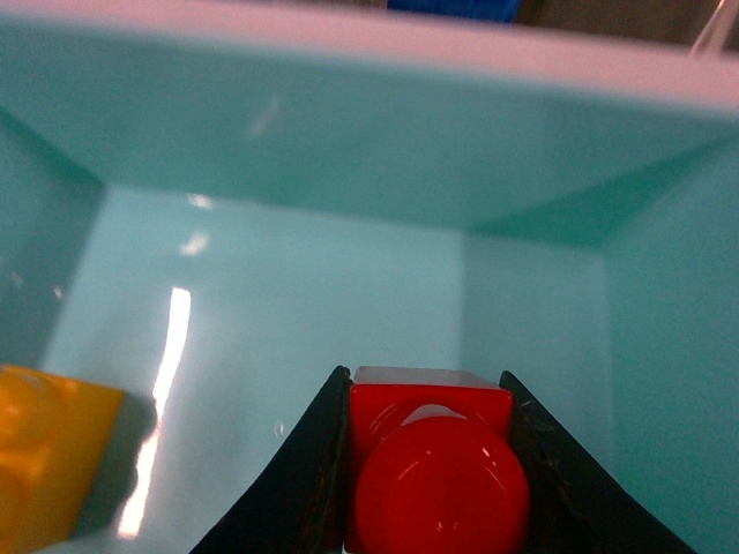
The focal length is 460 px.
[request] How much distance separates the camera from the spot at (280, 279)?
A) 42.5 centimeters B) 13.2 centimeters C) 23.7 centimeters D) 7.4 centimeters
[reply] C
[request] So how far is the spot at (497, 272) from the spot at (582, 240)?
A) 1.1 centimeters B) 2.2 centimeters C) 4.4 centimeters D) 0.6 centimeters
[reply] C
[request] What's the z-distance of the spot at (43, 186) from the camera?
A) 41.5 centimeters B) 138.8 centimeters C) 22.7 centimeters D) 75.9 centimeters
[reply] C
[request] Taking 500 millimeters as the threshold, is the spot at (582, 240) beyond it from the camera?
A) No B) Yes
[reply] A
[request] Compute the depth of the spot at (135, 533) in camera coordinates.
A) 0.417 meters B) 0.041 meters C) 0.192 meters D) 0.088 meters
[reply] C
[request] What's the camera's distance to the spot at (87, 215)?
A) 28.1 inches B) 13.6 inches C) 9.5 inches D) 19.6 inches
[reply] C
